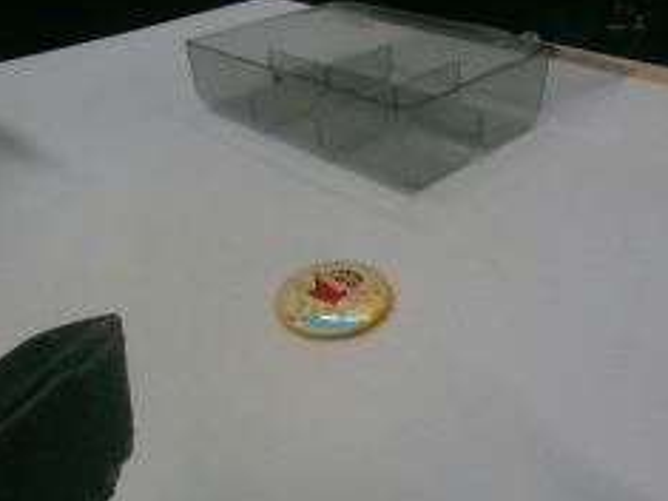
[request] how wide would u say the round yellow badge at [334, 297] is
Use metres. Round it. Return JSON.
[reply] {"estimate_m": 0.04}
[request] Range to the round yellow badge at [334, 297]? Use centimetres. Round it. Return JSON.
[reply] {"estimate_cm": 23}
